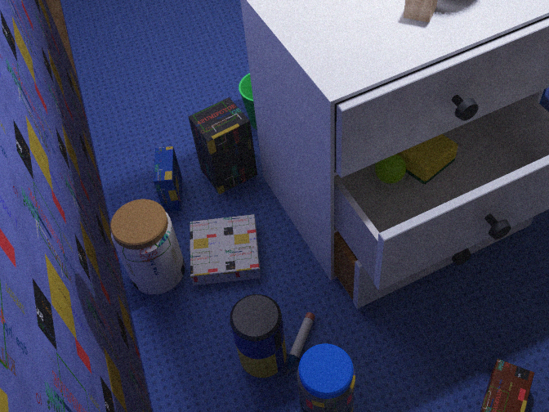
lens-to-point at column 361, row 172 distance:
946mm
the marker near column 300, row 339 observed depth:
917mm
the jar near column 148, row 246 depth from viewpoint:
897mm
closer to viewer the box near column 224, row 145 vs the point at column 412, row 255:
the point at column 412, row 255
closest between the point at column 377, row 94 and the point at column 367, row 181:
the point at column 377, row 94
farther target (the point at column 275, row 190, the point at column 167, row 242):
the point at column 275, row 190
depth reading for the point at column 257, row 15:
805mm
